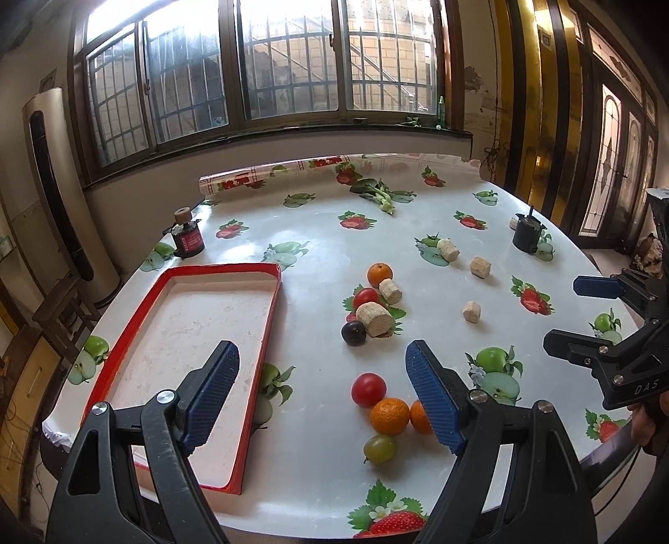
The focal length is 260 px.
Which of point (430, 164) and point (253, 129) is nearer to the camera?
point (430, 164)

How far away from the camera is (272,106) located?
1.344 metres

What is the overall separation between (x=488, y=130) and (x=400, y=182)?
111.4 centimetres

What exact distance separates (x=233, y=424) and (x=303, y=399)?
76 mm

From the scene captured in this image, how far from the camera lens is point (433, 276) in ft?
1.206

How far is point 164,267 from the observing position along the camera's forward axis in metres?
0.437

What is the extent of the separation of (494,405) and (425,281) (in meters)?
0.313

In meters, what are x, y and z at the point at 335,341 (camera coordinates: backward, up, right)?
(-0.289, -0.077, 0.016)

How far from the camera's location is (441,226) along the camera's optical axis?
491 mm

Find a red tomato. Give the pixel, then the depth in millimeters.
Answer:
[368,389], 211 millimeters

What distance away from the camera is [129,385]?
0.234 meters

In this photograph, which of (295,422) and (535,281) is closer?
(295,422)

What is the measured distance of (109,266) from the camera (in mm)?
1557

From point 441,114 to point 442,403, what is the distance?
1.648m

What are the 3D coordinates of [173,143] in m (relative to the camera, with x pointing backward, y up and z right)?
(-1.364, 0.883, -0.993)

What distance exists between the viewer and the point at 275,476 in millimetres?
170

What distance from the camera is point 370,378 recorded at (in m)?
0.219

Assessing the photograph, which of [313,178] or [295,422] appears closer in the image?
[295,422]
